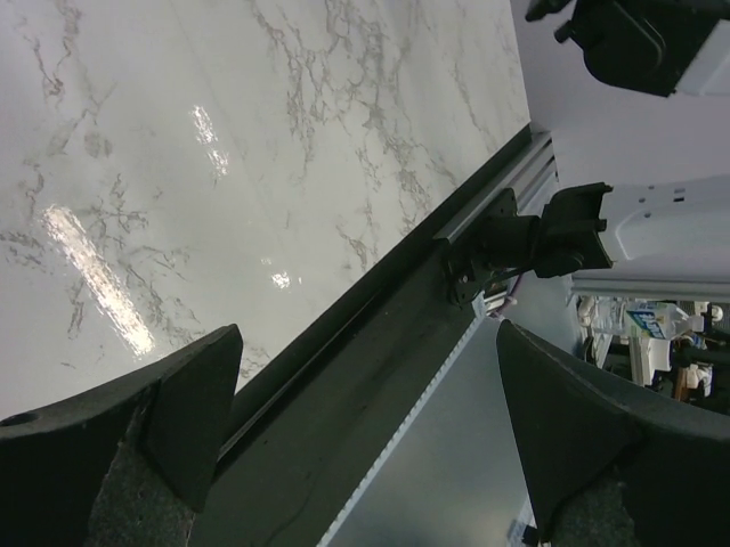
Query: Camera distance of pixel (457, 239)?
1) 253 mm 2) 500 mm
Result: 2) 500 mm
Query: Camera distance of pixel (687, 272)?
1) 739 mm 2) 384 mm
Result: 1) 739 mm
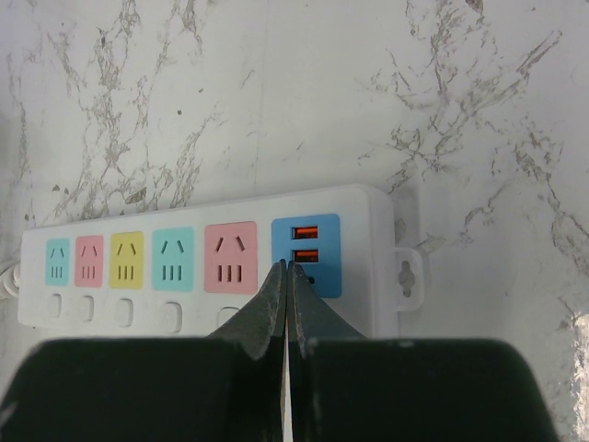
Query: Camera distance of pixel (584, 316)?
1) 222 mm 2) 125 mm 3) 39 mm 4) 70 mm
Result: 2) 125 mm
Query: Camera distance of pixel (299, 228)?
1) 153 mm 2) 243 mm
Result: 1) 153 mm
